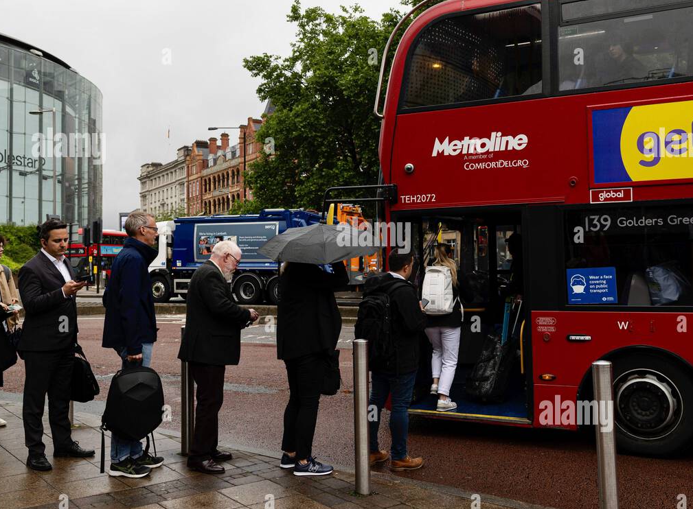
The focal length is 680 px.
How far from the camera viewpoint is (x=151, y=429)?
488 cm

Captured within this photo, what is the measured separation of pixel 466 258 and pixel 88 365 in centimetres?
401

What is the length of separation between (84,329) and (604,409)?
17.4m

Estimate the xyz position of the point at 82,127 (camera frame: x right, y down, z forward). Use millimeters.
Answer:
(-20906, -10048, 55459)

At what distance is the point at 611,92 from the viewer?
573 cm

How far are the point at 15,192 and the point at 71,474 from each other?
48117 mm

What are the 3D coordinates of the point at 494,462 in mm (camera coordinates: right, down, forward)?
(1248, 1755, 5703)

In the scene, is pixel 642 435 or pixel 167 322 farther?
pixel 167 322

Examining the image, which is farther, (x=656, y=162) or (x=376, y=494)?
(x=656, y=162)

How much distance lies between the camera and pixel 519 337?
6.88m

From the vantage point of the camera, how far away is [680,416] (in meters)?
5.48

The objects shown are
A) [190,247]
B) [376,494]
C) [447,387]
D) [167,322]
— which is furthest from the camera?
[190,247]

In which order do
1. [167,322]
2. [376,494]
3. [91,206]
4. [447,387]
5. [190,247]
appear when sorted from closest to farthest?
[376,494] < [447,387] < [167,322] < [190,247] < [91,206]

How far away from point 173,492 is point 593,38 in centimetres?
493

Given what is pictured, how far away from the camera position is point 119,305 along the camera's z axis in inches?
202

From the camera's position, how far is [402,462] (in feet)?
17.5

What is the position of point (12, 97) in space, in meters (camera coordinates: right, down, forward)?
(-22.71, -10.66, 47.72)

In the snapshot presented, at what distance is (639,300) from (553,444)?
5.21 ft

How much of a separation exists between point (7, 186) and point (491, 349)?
47.9 meters

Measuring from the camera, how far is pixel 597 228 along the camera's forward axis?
19.3 feet

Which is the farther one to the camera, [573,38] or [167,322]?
[167,322]

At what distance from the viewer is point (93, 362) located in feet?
40.3

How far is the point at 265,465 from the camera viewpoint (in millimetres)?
5331
